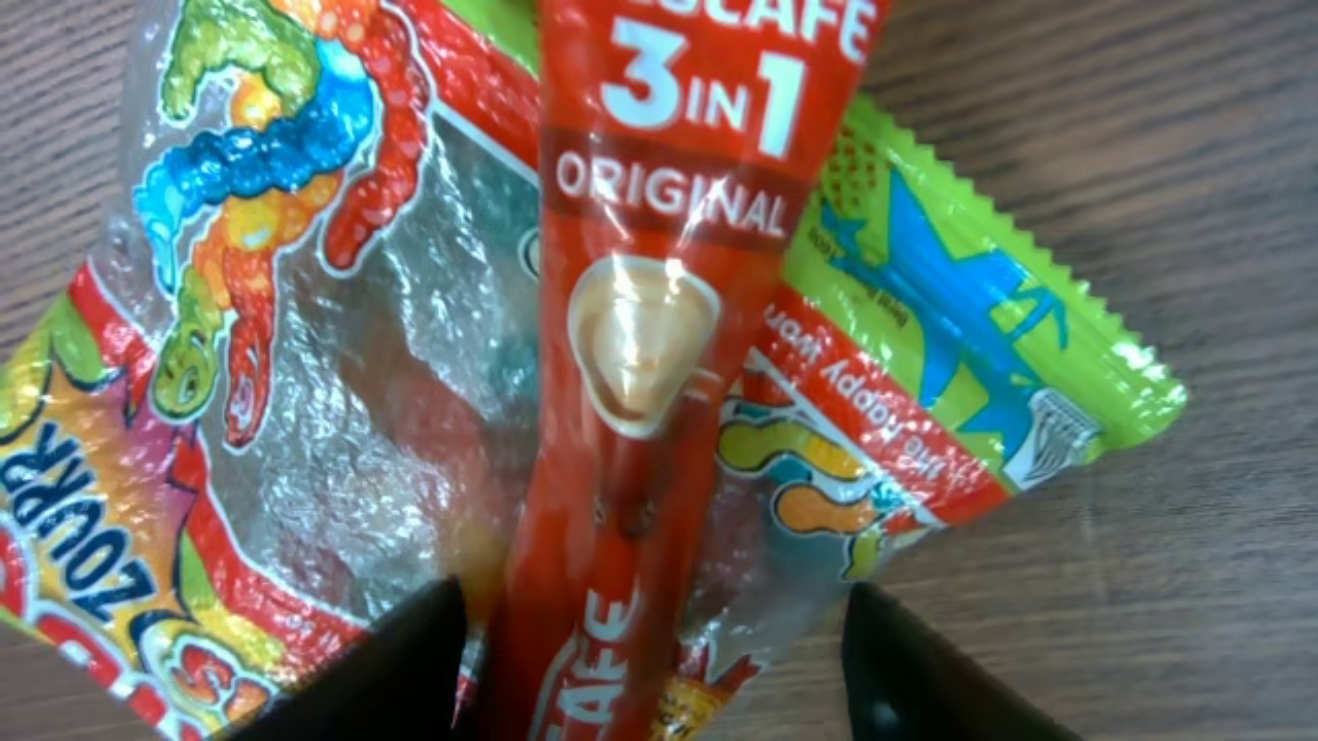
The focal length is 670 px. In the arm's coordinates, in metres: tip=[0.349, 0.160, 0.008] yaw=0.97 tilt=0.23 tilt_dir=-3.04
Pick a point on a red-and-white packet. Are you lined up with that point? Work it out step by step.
Red-and-white packet: at (697, 85)
Going straight down, the gripper lands at: (651, 613)
Error right in the picture ≈ 0.007 m
Error up in the picture ≈ 0.066 m
Picture right, in the arm's axes = (cos(yaw), sin(yaw)) = (cos(0.97), sin(0.97)) = (0.565, 0.825)
Picture up, in the arm's axes = (-sin(yaw), cos(yaw)) = (-0.825, 0.565)
Move = error right · picture right + error up · picture up = 0.007 · (0.565, 0.825) + 0.066 · (-0.825, 0.565) = (-0.050, 0.043) m
Goal = tip + move = (0.349, 0.160) + (-0.050, 0.043) = (0.299, 0.203) m
Length of the move = √((-0.050)² + 0.043²) = 0.066 m
Lined up (within 0.02 m)? 0.066 ≥ 0.02, so no
